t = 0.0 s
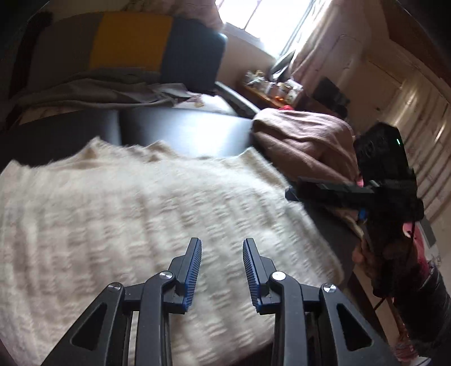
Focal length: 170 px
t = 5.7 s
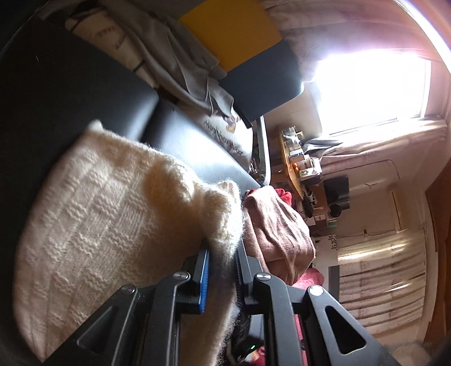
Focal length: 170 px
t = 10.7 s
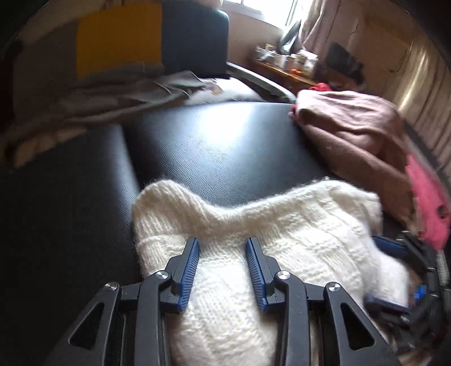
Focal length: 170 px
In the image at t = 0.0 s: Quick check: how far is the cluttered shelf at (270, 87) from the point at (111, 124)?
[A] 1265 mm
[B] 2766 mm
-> [A]
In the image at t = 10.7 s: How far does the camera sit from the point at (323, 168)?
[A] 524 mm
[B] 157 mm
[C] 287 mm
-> [C]
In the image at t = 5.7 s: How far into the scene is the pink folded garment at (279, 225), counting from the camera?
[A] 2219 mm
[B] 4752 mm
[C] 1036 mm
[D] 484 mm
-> [D]
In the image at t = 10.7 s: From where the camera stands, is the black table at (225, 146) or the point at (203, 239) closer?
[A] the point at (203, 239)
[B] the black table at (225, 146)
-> [A]
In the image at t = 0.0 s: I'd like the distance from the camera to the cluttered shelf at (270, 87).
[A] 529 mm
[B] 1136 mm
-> [B]
